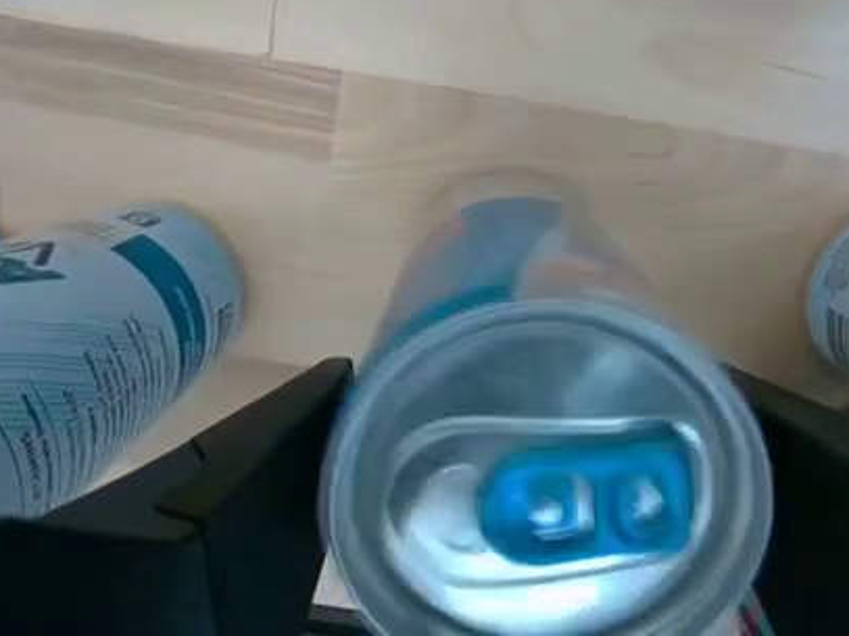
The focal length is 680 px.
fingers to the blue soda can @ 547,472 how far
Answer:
Approx. 0.030 m
